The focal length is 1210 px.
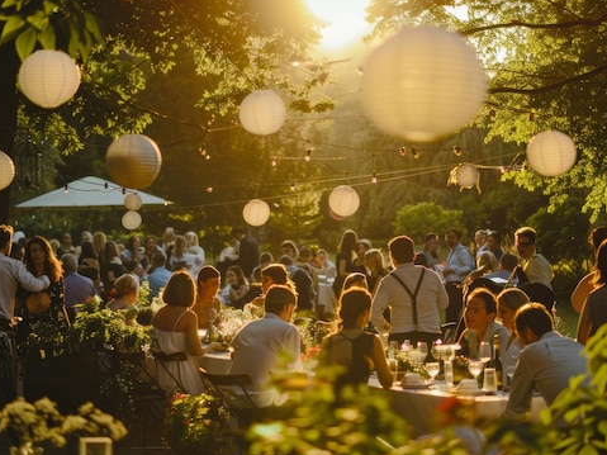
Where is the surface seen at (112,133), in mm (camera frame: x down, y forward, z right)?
(-1544, 19976, -3150)

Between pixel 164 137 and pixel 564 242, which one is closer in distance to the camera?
pixel 564 242

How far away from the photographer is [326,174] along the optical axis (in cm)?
4613

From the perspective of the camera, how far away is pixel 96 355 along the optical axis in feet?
32.3

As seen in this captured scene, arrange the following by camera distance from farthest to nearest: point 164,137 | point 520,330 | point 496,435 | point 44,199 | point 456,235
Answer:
point 164,137
point 44,199
point 456,235
point 520,330
point 496,435

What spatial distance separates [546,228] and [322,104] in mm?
14796

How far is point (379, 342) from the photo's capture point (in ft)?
23.9

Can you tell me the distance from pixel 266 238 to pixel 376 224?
582 cm

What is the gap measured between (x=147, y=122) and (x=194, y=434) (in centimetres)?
1344

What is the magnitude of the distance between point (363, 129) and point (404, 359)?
5899cm

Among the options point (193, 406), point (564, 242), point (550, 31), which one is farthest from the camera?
point (564, 242)

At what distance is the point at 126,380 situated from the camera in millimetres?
9713

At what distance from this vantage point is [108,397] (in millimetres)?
9691

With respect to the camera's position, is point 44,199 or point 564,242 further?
point 564,242

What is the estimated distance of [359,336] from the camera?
23.7 feet

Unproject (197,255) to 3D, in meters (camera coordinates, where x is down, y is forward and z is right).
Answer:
(0.45, 19.44, -1.71)

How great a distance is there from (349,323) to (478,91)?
188 cm

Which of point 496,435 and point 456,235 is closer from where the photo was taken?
point 496,435

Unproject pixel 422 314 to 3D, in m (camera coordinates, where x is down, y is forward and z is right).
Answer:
(0.74, 10.17, 1.00)

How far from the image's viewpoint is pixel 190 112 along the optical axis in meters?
37.7

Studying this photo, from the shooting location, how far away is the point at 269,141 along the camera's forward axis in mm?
42332

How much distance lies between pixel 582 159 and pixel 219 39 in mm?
7405

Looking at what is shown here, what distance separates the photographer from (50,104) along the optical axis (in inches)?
365
